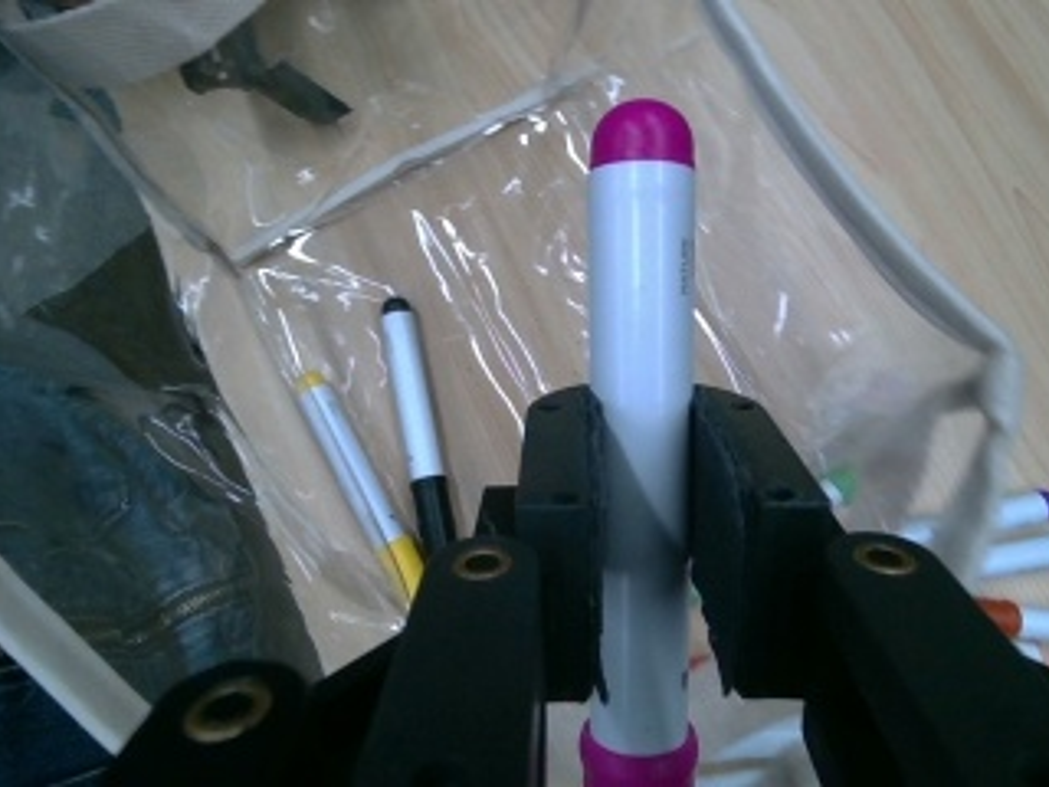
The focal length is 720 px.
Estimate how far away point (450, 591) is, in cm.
6.6
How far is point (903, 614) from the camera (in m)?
0.062
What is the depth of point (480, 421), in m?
0.340
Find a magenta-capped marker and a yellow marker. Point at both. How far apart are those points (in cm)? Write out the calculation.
Magenta-capped marker: at (640, 132), depth ≈ 9.9 cm
Yellow marker: at (342, 447), depth ≈ 32.4 cm
Gap in the image plane ≈ 13.1 cm
Depth gap = 32.4 − 9.9 = 22.5 cm
Straight-line distance = √(gap in the image plane² + depth gap²) = √(13.1² + 22.5²) = 26.0 cm
